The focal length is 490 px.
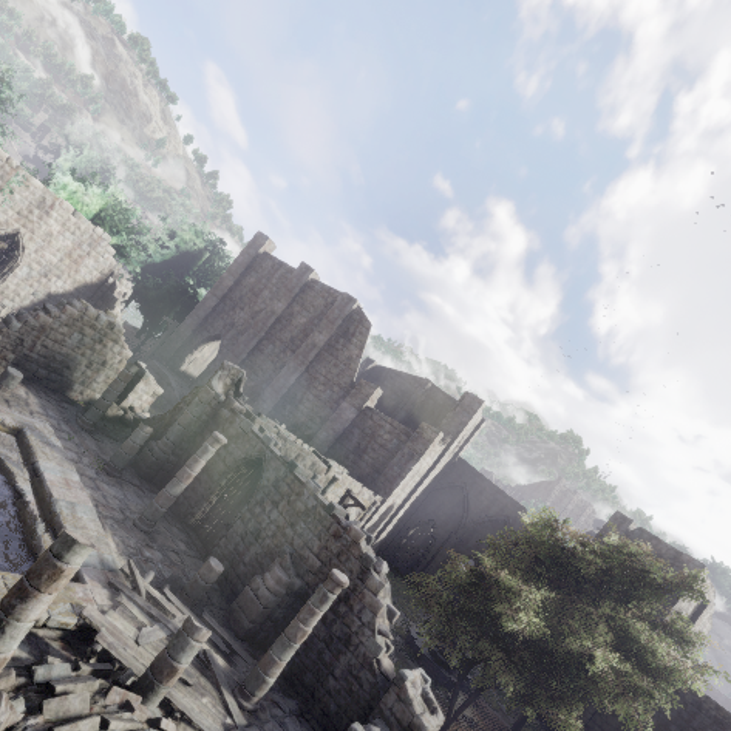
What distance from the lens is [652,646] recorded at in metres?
16.9

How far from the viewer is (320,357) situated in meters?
33.7

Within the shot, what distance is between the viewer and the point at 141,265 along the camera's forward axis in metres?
45.1

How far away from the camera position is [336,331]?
33.9 m

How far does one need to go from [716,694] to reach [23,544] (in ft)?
217

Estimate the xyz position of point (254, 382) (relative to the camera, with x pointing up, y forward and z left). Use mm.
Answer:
(-1324, 34379, 7704)

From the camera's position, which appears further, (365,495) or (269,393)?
(269,393)

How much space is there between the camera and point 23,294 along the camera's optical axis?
1123 inches

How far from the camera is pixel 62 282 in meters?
29.6

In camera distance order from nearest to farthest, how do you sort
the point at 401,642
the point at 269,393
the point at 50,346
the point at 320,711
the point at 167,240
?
1. the point at 320,711
2. the point at 50,346
3. the point at 401,642
4. the point at 269,393
5. the point at 167,240

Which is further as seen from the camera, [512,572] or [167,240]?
[167,240]

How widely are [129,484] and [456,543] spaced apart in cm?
2539

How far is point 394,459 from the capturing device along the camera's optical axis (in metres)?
29.4

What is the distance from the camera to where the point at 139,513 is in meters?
17.1

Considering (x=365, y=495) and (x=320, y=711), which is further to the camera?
(x=365, y=495)

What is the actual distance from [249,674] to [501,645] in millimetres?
10419

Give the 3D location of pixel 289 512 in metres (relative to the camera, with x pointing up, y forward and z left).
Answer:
(-5.19, 16.94, 2.64)

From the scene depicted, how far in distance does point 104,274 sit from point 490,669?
29757 mm

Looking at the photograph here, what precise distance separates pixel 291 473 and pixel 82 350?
11850mm

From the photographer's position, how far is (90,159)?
7610 cm

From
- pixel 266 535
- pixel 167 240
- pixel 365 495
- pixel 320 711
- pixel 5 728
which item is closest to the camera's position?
pixel 5 728

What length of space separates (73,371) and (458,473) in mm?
26751

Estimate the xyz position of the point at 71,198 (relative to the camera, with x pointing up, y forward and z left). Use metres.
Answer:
(9.42, 29.49, 16.85)
